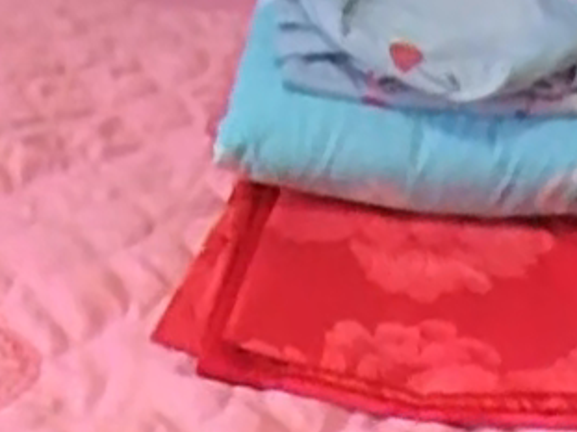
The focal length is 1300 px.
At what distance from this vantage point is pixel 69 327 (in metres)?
0.900

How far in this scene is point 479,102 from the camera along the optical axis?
0.892m

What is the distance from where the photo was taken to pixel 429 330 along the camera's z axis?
85.1 cm

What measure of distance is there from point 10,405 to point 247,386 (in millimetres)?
145

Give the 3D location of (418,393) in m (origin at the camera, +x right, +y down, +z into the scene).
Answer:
(0.081, 0.112, 0.816)

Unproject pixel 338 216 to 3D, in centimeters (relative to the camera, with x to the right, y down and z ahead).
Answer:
(3.6, 0.0, 94.7)

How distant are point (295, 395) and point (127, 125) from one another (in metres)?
0.352

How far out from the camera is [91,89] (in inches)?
44.49

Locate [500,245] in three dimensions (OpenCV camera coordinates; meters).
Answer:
(0.150, 0.021, 0.919)

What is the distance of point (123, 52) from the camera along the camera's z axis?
3.841ft

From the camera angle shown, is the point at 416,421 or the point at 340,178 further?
the point at 340,178

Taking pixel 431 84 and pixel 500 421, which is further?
pixel 431 84

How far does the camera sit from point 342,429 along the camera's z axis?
0.812m

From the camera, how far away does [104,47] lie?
3.873ft

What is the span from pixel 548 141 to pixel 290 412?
261 mm

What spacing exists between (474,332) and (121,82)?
0.439 metres

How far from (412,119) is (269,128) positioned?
0.330ft

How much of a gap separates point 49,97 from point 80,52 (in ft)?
0.220

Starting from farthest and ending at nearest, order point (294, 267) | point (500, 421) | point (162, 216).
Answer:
point (162, 216) > point (294, 267) > point (500, 421)

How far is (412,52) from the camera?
0.897 metres

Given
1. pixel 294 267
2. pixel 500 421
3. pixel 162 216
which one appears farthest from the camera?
pixel 162 216

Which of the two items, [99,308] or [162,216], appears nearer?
[99,308]

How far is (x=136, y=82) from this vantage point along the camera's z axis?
1.146m
